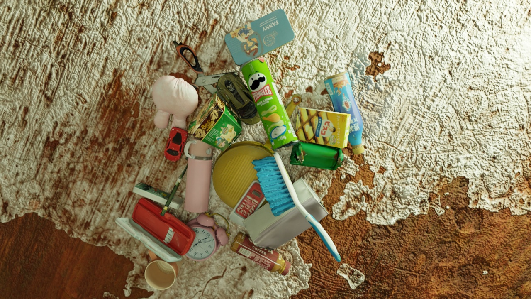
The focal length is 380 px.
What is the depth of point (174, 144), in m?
1.016
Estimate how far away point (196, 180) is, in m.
0.995
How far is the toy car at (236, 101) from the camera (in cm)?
101.2
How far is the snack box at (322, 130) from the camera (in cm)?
99.5
